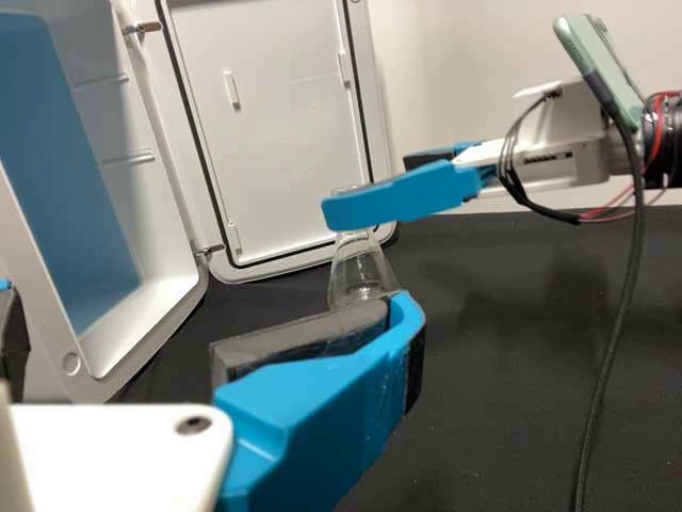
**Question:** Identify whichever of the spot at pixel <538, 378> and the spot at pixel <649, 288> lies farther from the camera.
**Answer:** The spot at pixel <649, 288>.

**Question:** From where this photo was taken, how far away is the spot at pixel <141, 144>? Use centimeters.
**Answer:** 54.9 centimeters.

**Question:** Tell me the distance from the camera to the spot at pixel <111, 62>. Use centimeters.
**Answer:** 52.1 centimeters.

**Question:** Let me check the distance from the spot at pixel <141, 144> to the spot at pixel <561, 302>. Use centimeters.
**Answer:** 48.0 centimeters.

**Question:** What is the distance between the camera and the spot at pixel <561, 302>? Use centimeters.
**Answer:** 46.4 centimeters.

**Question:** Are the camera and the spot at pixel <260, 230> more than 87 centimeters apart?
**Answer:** No.

